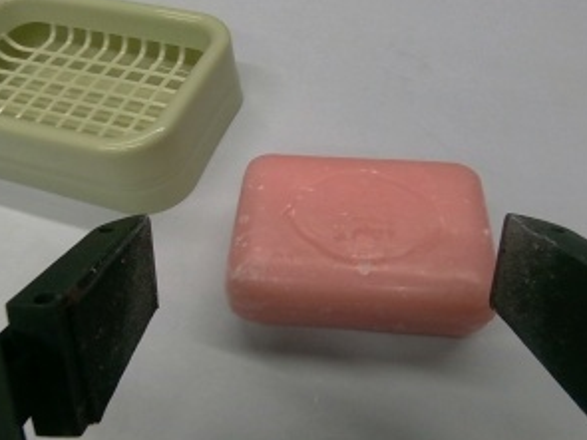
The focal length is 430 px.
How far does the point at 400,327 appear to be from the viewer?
0.124 meters

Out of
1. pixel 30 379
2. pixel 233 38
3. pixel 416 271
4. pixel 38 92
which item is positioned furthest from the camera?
pixel 233 38

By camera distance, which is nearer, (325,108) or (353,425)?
(353,425)

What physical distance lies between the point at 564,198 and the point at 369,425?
0.381ft

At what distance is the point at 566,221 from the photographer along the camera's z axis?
162 mm

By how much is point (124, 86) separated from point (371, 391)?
0.156m

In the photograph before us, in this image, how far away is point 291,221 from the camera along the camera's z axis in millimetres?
126

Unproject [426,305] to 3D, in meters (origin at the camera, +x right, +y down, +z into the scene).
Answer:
(0.036, 0.023, 0.117)

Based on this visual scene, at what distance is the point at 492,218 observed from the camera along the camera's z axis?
16.3cm

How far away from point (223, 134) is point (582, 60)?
0.181m

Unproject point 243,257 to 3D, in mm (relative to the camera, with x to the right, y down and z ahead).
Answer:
(-14, 11, 121)

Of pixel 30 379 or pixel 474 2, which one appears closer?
pixel 30 379

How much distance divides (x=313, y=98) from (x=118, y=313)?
149 millimetres

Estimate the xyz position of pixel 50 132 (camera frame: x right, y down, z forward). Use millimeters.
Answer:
(-83, -30, 145)

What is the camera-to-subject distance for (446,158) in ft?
0.590

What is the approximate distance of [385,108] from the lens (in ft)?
0.647

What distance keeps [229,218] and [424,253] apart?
75 mm

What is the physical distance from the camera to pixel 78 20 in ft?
0.652

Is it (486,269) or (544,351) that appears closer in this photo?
(544,351)

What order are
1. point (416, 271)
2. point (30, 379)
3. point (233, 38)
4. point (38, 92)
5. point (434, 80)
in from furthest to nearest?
point (233, 38)
point (434, 80)
point (38, 92)
point (416, 271)
point (30, 379)

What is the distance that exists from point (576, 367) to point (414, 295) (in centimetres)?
4.5

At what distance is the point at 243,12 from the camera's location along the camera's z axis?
0.244m

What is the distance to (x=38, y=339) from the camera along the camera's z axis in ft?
0.209
